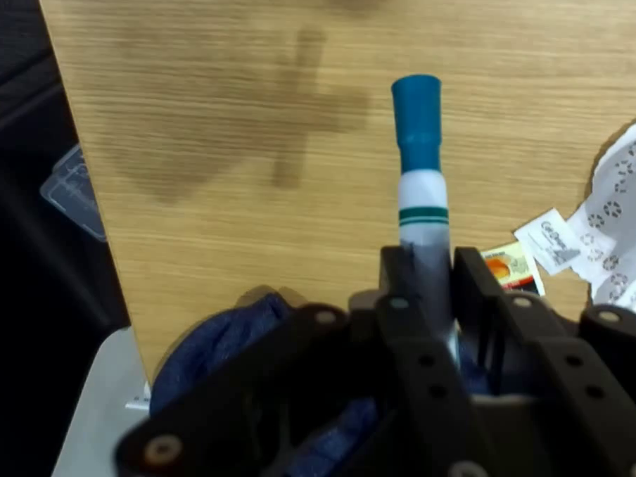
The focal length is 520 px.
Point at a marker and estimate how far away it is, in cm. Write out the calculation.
Position in the image: (423, 205)
Edge pixels: (399, 221), (447, 218)
Apparent size = √((447 − 399)² + (221 − 218)²) = 48 px
Physical size ≈ 1.6 cm
Depth = focal length × physical size ÷ apparent size = 520 × 1.6 ÷ 48 = 17.3 cm
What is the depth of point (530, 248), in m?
0.435
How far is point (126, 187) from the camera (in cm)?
45.5
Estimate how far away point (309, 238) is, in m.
0.459
